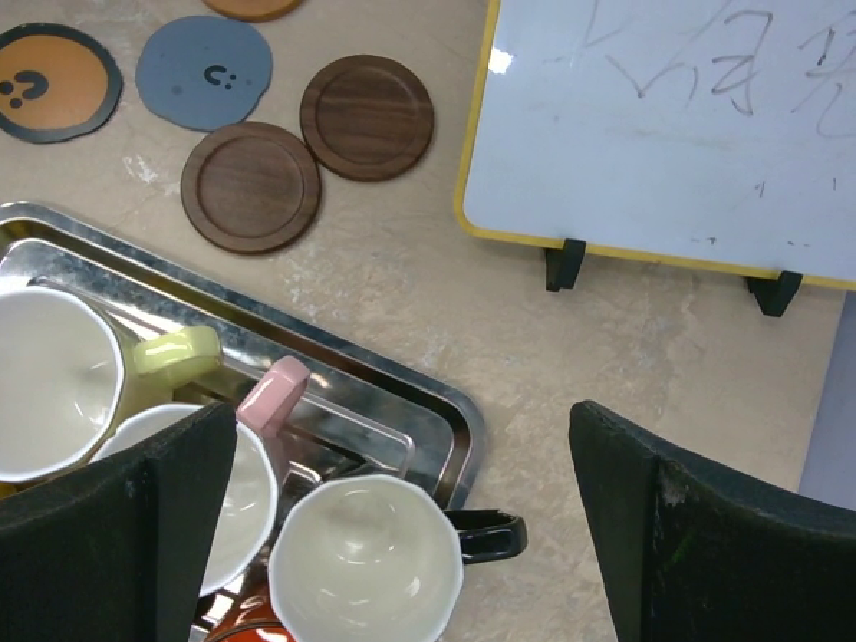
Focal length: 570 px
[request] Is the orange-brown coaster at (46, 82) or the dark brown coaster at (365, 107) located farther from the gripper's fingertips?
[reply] the orange-brown coaster
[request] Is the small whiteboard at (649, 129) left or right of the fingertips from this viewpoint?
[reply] right
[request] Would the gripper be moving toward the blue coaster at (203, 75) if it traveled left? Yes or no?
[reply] yes
